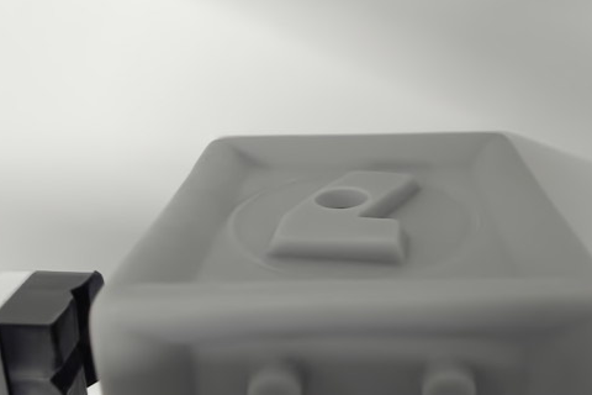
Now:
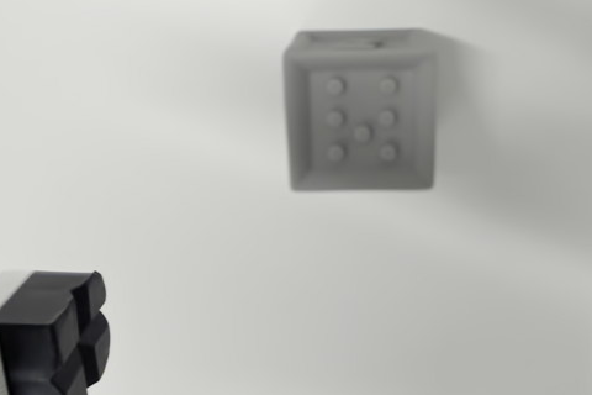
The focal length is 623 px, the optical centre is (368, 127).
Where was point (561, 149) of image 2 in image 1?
out of view
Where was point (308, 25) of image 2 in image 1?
[238, 125]
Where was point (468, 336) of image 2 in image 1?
out of view
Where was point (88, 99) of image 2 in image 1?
out of view
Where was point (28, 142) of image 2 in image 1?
out of view
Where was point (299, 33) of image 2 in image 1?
[212, 148]
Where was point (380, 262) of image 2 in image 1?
out of view
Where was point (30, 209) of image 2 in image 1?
out of view
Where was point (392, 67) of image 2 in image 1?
[465, 335]
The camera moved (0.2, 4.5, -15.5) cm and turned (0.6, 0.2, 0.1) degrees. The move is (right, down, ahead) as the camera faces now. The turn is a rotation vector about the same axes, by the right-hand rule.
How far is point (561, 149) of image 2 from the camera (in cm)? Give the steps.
Match in image 1: out of view, so can't triangulate
Estimated depth ≈ 28.5 cm
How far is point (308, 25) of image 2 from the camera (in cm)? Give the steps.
Match in image 1: (238, 125)
Lens distortion: small
Without the rotation = (238, 125) rotated by (-0.6, -0.2, -0.1) degrees = (236, 132)
Shift in y = 132 − 25 = 107 px
Pixels from centre = 132 − 127 = 5 px
Depth = (focal length × move down − pixels from centre × move ahead) ÷ shift = (623 × 4.5 − 5 × (-15.5)) ÷ 107 = (2803.5 − (-77.5)) ÷ 107 = 2881 ÷ 107 = 26.9 cm
